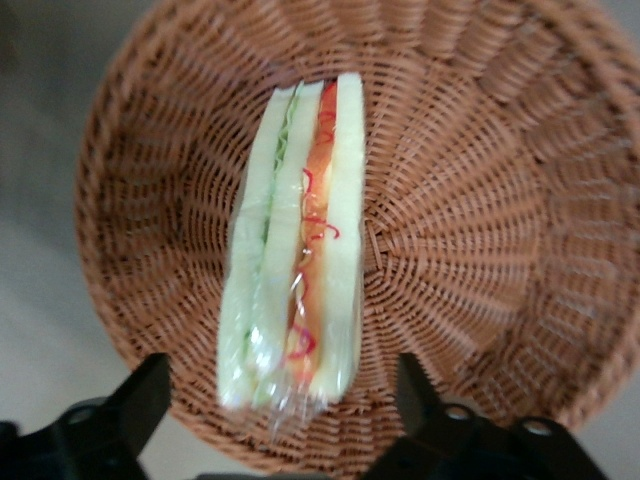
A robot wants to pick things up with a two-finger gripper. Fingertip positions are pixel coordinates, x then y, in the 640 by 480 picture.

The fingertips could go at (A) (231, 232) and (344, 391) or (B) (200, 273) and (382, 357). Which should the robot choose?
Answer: B

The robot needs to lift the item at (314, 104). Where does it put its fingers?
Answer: [[208, 297], [386, 281]]

